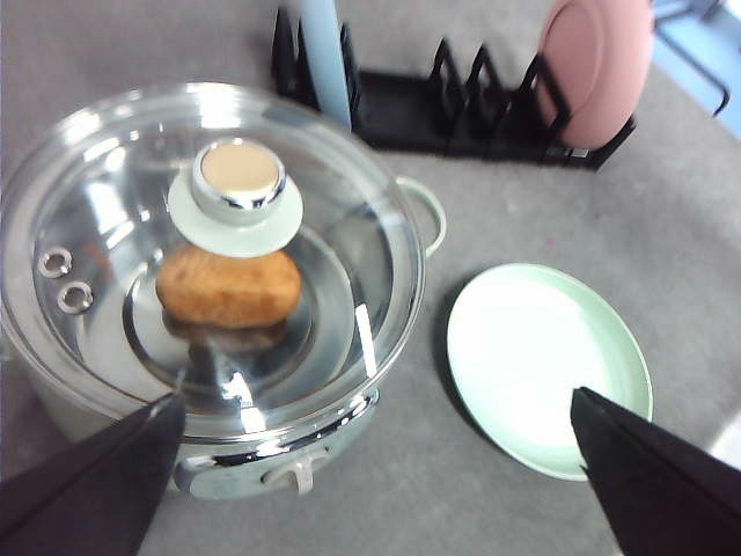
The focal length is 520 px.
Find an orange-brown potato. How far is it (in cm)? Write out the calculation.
Position in the image: (227, 287)
Edge pixels: (155, 283), (301, 292)
Apparent size = √((301 − 155)² + (292 − 283)²) = 146 px
True size ≈ 9.4 cm
Distance = focal length × true size ÷ apparent size = 520 × 9.4 ÷ 146 = 33.5 cm
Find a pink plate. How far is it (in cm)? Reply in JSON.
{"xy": [595, 64], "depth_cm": 54.0}
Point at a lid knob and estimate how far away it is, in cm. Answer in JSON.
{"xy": [240, 178], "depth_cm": 26.9}
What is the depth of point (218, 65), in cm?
58.2
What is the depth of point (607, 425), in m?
0.097
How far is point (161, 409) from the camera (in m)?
0.097
